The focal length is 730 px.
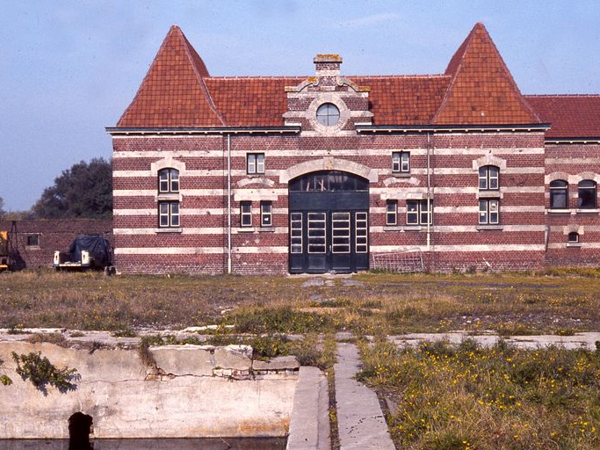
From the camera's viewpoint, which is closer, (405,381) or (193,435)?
(405,381)

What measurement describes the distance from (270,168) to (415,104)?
7266 millimetres

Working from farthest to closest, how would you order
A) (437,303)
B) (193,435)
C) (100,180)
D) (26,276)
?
(100,180)
(26,276)
(437,303)
(193,435)

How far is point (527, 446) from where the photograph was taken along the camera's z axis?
683 cm

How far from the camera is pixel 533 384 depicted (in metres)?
9.36

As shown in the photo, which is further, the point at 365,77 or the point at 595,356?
the point at 365,77

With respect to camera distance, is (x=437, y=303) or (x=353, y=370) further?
(x=437, y=303)

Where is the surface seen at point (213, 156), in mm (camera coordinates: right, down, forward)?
(-3832, -3031, 32699)

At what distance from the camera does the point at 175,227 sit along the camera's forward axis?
3284cm

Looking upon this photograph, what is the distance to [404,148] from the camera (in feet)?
107

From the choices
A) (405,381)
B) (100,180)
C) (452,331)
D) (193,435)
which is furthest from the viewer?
(100,180)

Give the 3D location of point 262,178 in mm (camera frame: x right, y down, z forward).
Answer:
(-1686, -2060, 32770)

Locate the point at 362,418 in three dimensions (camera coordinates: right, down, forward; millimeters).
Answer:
(681, 2114, 8001)

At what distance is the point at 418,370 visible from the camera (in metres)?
9.68

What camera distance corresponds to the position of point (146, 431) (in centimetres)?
1209

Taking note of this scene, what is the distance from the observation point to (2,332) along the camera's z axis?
13748mm

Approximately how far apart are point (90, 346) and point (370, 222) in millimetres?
21346

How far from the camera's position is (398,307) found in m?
16.8

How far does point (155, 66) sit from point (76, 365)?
2428 centimetres

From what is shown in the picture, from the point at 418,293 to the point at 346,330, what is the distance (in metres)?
6.95

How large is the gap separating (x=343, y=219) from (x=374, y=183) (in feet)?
7.02

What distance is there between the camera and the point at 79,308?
1776cm

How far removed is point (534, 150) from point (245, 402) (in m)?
24.3
